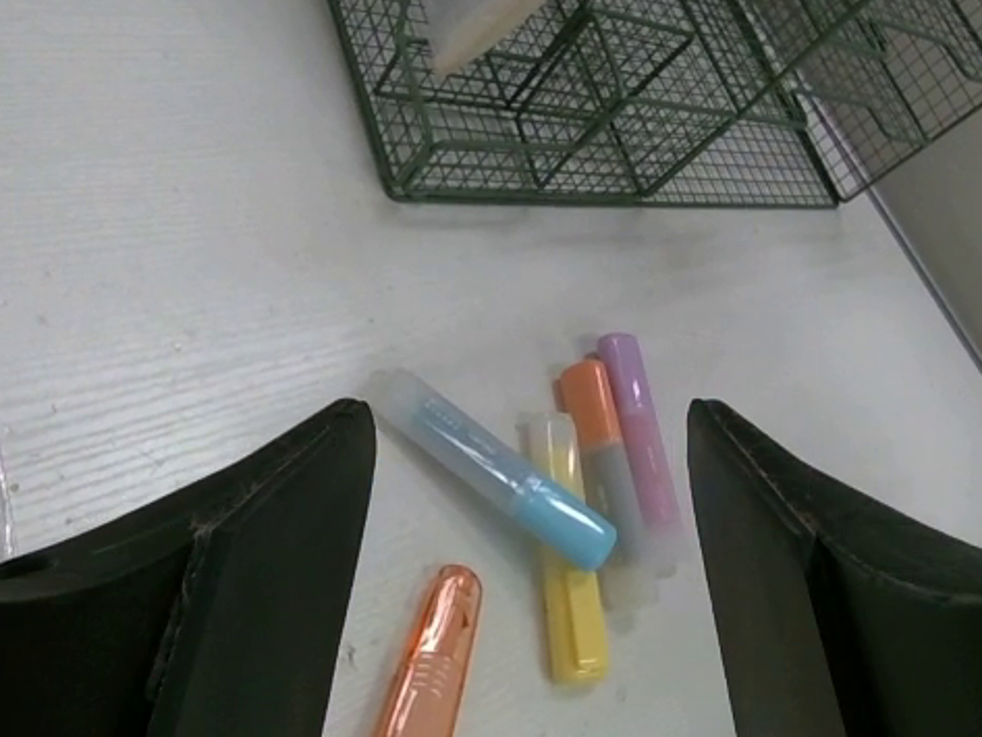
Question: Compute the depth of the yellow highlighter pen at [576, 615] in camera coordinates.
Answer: That's 33.3 centimeters.

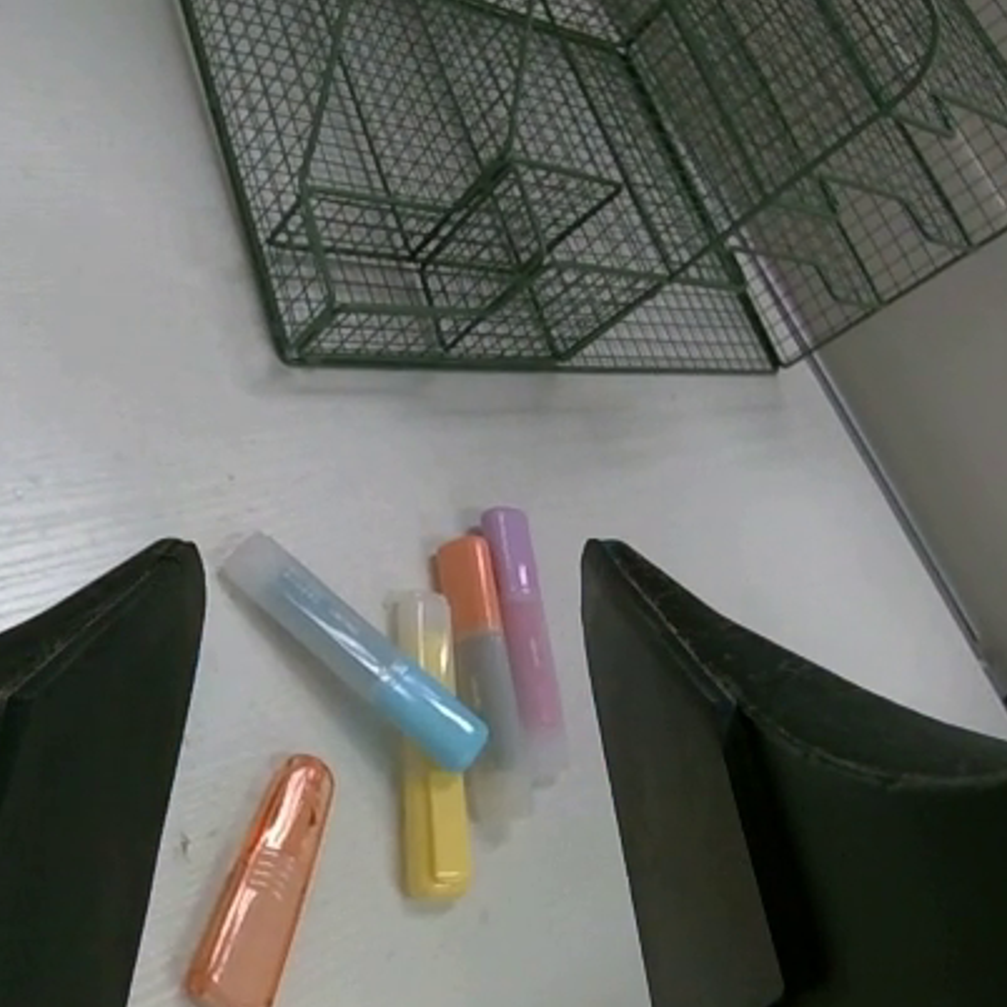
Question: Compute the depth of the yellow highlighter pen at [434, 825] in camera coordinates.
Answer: That's 35.7 centimeters.

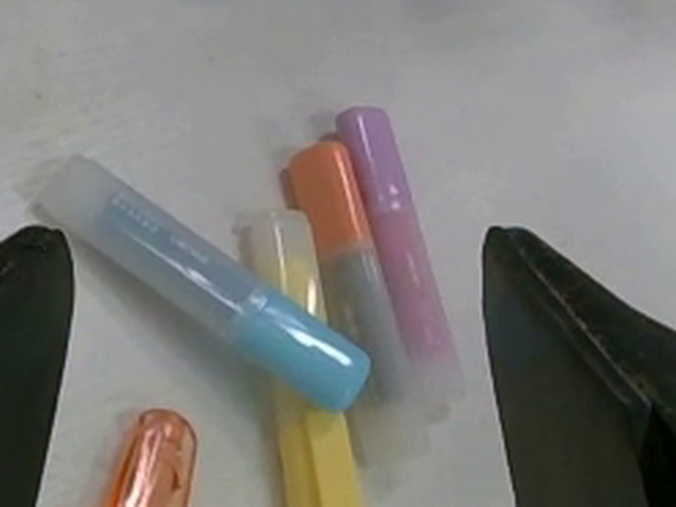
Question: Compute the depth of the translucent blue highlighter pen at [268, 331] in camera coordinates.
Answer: That's 33.3 centimeters.

